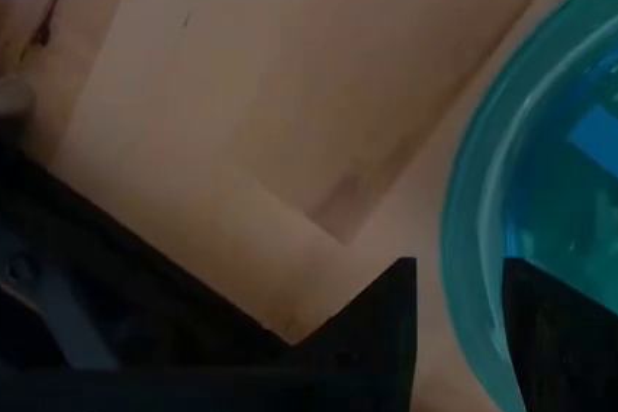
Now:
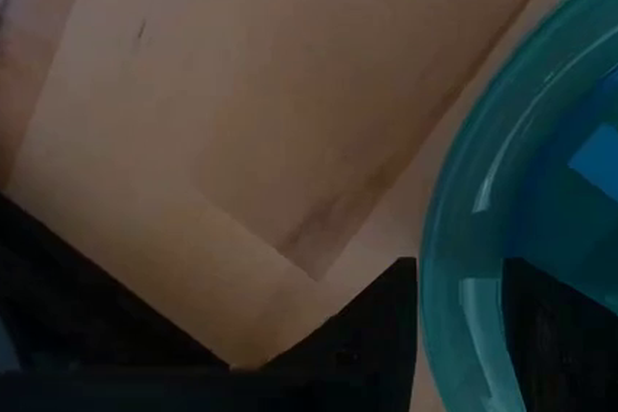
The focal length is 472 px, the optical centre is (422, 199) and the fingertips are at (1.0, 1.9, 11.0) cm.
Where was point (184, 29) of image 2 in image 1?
[226, 22]
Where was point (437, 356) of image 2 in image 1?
[455, 307]
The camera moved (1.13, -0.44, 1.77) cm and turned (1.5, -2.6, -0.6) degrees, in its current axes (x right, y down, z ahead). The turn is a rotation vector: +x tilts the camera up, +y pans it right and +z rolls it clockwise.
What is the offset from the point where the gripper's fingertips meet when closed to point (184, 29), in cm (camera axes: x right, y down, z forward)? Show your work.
In image 1: (226, 22)
Lens distortion: small
Without the rotation = (226, 22) rotated by (-1.5, 2.6, 0.6) degrees = (254, 37)
Disparity in x = 254 - 184 = 70 px
Pixels from centre = 254 - 422 = -168 px
Depth = (focal length × move right - pixels from centre × move ahead) / disparity = (472 × 1.13 - (-168) × 1.77) / 70 = (533.36 - (-297.36)) / 70 = 830.72 / 70 = 11.9 cm
Right of the camera = (x - centre x) × depth / focal length = (184 - 422) × 11.9 / 472 = -6.0 cm
Down from the camera = (y - centre y) × depth / focal length = (29 - 199) × 11.9 / 472 = -4.3 cm
From the fingertips = (right, down, depth) - fingertips = (-6.0, -4.3, 11.9) - (1.0, 1.9, 11.0) = (-7.0, -6.2, 0.9) cm
Would closing now pinch that exact spot? no
